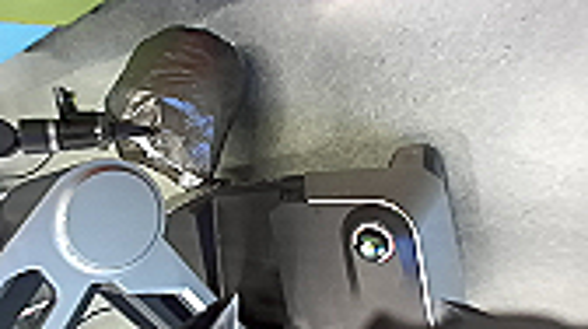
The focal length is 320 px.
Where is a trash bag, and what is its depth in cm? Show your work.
Pixel: (176, 92)
Edge pixels: (122, 74), (230, 124)
Size in pixels = √((230 - 122)² + (124 - 74)²) = 119 px
Actual size ≈ 23.7 cm
Distance = focal length · actual size / size in pixels = 320 · 23.7 / 119 = 63.7 cm
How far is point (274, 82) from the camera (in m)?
0.75
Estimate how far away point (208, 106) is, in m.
0.65
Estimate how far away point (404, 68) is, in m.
0.60
